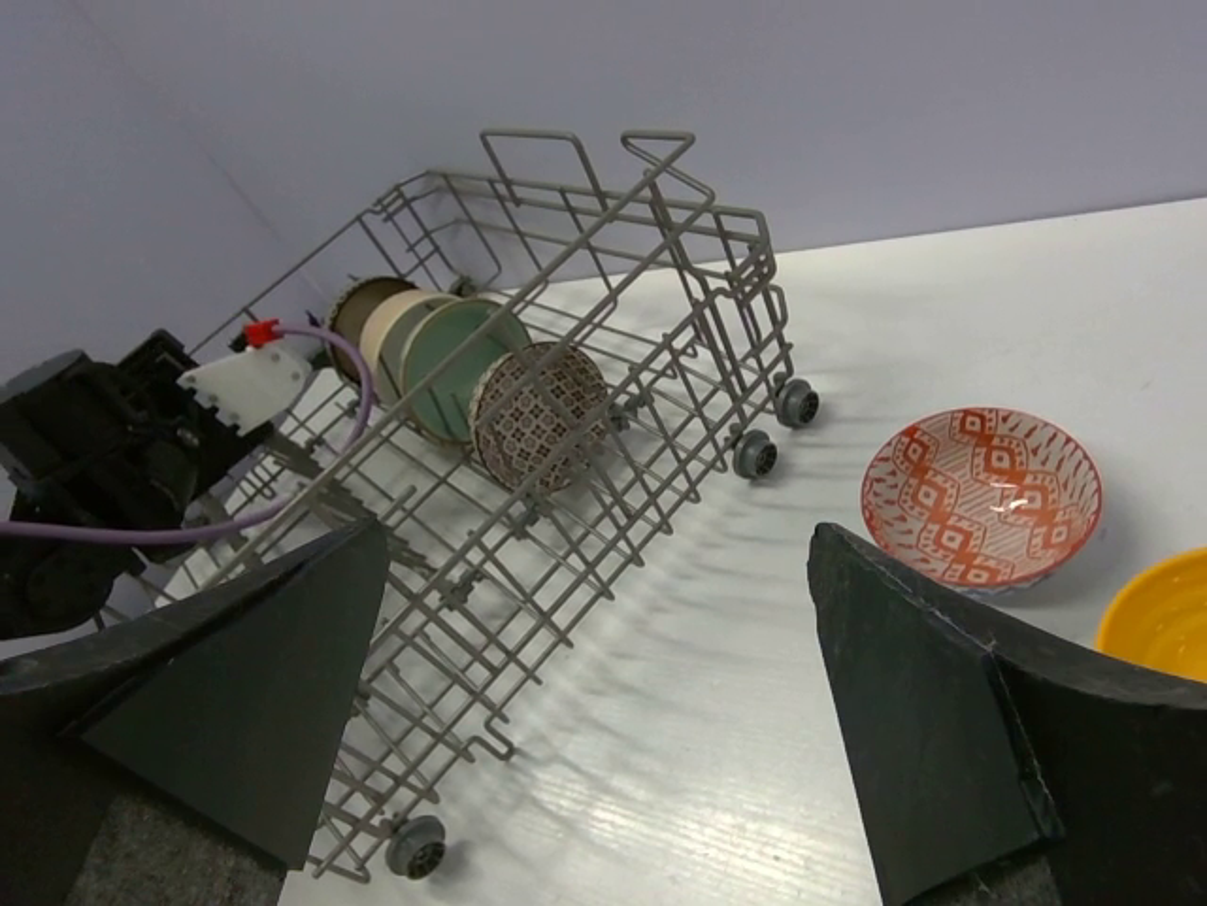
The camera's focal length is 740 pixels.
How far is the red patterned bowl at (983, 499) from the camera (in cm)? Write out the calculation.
Physical size ≈ 10.4 cm
Edges: (982, 408), (982, 589)
Apparent size = 589 - 408 = 181 px
Distance from the camera = focal length × physical size / apparent size = 740 × 10.4 / 181 = 42.5 cm
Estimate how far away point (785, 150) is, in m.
0.610
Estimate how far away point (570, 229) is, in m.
0.733
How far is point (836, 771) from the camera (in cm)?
38.8
